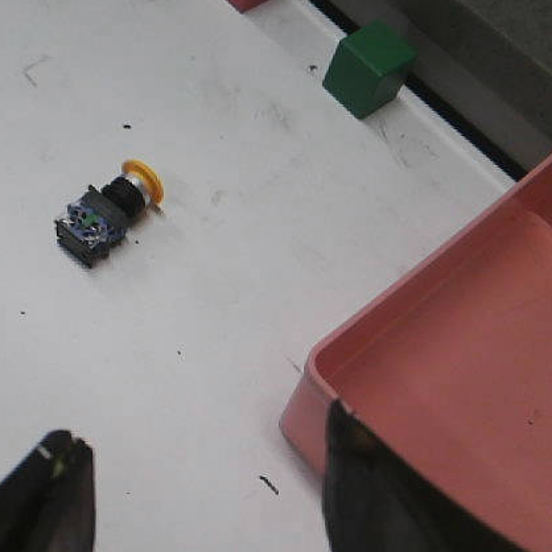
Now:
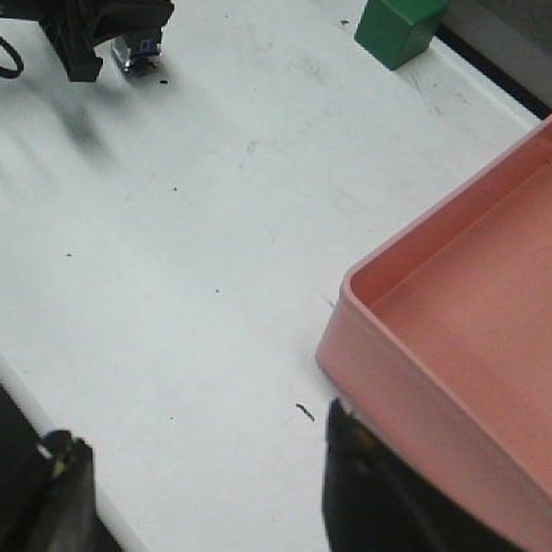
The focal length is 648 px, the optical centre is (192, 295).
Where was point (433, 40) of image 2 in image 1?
[402, 89]
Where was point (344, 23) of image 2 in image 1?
[312, 68]
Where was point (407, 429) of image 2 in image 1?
hidden
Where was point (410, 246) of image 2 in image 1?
[377, 315]
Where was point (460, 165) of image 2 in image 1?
[427, 220]
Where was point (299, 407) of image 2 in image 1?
[262, 479]
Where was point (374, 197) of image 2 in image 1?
[341, 252]
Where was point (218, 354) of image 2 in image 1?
[178, 422]
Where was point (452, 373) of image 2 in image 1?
[419, 442]
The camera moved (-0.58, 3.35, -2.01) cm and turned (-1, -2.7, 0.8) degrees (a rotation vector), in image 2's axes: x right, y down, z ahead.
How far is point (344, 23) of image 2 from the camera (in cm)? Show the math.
In image 1: (312, 68)
Lens distortion: small
With the camera's turn undone = (312, 68) rotated by (1, 2.7, -0.8) degrees = (341, 51)
Shift in y = 51 - 23 = 28 px
Pixels from centre = 51 - 295 = -244 px
Depth = (focal length * move down - pixels from centre * move ahead) / shift = (648 * 3.35 - (-244) * (-2.01)) / 28 = (2170.8 - 490.44) / 28 = 1680.36 / 28 = 60.0 cm
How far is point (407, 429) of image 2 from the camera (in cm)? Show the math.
In image 1: hidden, so can't triangulate
Estimated depth ~ 38.5 cm
